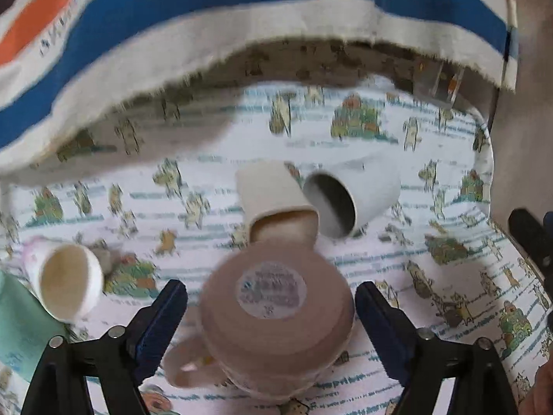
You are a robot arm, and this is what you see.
Does the white cup at 74,295 fail to be nearer the camera than the tan cup at 277,310?
1) yes
2) no
1
Would the tan cup at 277,310 need a longer hook than the white cup at 74,295 to pull it in to the camera?
1) yes
2) no
2
After swapping the white cup at 74,295 with the tan cup at 277,310, is the white cup at 74,295 on the left or right side of the tan cup at 277,310, as seen by the camera?
1) right
2) left
1
Splitting the image with a vertical line between the tan cup at 277,310 and the white cup at 74,295, is the white cup at 74,295 in the right or left part?
1) left
2) right
1
